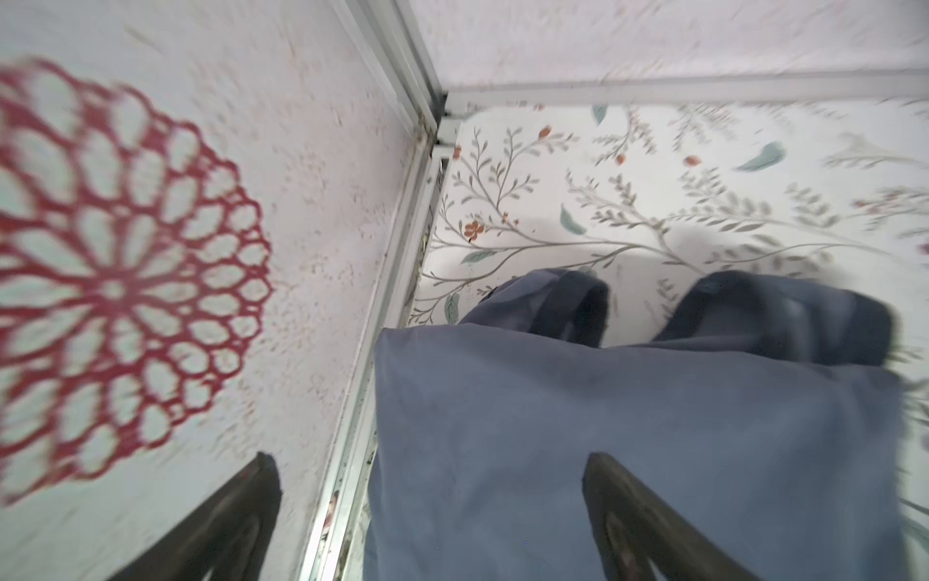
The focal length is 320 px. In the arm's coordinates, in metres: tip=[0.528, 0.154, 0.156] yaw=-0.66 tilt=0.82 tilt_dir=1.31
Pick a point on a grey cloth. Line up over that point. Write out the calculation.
Grey cloth: pixel (759, 440)
Spot straight below the gripper: (494, 437)
Error right in the picture ≈ 0.109 m
Error up in the picture ≈ 0.003 m
Picture right, in the arm's axes = (cos(yaw), sin(yaw)) = (cos(-0.66), sin(-0.66)) = (0.790, -0.613)
Picture up, in the arm's axes = (-sin(yaw), cos(yaw)) = (0.613, 0.790)
Move = error right × picture right + error up × picture up = 0.109 × (0.790, -0.613) + 0.003 × (0.613, 0.790) = (0.088, -0.064) m
New position = tip + move = (0.528, 0.154) + (0.088, -0.064) = (0.616, 0.090) m
Length of the move = √(0.088² + (-0.064)²) = 0.109 m
Lined up before the move (within 0.02 m)? 0.109 ≥ 0.02, so no
